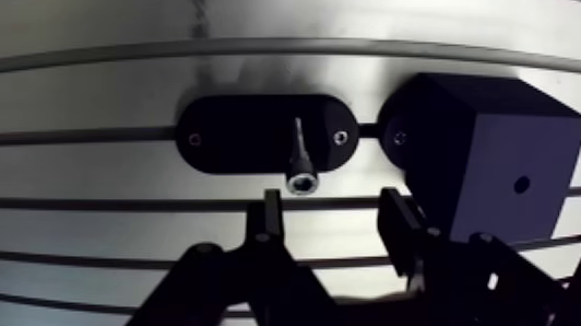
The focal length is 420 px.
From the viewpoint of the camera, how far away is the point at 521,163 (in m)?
0.186

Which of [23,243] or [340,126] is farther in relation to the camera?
[23,243]

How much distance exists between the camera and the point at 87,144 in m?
0.237

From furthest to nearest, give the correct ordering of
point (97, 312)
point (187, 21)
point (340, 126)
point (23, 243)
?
1. point (97, 312)
2. point (23, 243)
3. point (340, 126)
4. point (187, 21)

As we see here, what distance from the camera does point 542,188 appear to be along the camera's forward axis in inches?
7.63

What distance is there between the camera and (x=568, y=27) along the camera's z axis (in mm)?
226

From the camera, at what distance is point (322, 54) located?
22.8 cm

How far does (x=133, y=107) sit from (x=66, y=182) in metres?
0.074

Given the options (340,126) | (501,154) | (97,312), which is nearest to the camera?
(501,154)

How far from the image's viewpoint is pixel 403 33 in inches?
8.80

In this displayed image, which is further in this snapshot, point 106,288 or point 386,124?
point 106,288

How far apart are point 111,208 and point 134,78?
0.093m

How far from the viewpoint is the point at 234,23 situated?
0.214 meters

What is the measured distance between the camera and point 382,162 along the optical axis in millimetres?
259

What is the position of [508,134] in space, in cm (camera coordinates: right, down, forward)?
(10.3, -1.3, 17.8)

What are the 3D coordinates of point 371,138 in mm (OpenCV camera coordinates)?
(49, -15, 252)

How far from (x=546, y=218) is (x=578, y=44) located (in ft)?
0.419

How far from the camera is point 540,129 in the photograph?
0.585 ft

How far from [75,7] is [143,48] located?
4.7 cm

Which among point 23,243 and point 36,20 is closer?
point 36,20

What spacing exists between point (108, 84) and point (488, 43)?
0.748 ft

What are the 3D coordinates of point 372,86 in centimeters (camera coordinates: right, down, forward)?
(4.8, -4.4, 23.7)

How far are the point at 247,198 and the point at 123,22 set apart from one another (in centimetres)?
13.0
